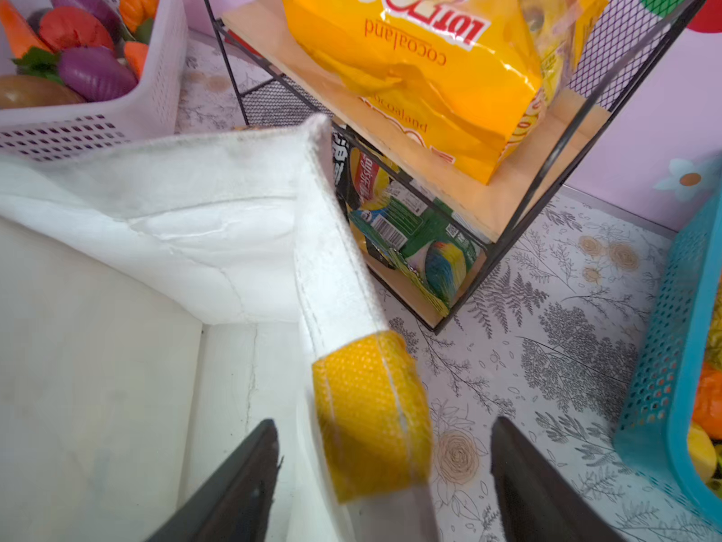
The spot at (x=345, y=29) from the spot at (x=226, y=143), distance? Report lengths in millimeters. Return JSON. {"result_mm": 83}
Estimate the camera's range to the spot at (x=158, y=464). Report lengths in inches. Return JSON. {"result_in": 9.5}
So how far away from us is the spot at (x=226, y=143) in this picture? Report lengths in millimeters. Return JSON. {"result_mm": 119}
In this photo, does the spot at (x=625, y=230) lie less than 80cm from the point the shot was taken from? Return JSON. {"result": true}
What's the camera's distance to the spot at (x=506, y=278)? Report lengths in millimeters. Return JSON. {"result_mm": 338}
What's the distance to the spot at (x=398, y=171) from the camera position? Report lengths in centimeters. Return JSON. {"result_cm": 20.0}
